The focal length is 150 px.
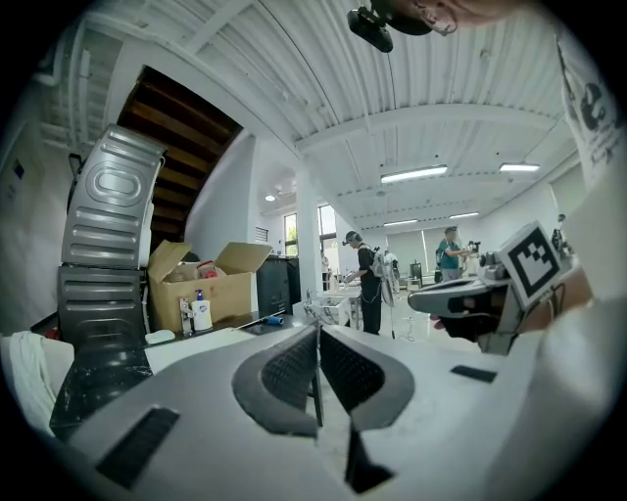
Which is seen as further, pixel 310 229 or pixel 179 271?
pixel 310 229

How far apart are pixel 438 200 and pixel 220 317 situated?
535.1 cm

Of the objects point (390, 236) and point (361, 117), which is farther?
point (390, 236)

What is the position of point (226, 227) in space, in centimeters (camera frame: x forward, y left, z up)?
(141.3, 93.5, 25.1)

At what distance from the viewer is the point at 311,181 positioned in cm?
205.0

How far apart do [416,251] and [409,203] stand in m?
1.530

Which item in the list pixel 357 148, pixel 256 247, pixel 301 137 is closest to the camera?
pixel 256 247

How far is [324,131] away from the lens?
1620 millimetres

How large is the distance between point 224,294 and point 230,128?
5.971ft

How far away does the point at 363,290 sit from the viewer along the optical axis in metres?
1.961

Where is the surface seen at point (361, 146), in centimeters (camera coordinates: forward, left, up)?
(193.4, -69.8, 161.5)

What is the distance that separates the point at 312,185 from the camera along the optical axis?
2069mm

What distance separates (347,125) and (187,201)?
7.690ft

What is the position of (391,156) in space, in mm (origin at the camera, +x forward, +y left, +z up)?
(2106, -1297, 1633)

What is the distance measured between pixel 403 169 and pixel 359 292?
2497 millimetres

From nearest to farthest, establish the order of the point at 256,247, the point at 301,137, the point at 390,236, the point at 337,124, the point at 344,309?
the point at 256,247, the point at 344,309, the point at 337,124, the point at 301,137, the point at 390,236

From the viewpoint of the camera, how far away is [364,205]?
4046 millimetres

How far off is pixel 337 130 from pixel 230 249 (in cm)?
185.8

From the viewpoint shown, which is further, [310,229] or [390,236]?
[390,236]

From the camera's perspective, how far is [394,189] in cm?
300.5

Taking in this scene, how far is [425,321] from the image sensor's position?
2196 mm

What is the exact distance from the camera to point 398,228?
4.243 m

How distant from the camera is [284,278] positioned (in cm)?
180.0
